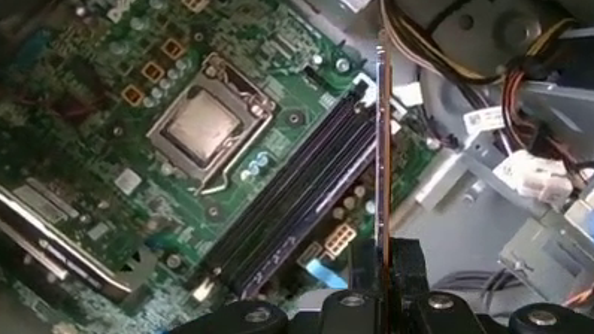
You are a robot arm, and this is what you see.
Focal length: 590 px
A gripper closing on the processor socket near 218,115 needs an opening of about 3 in.
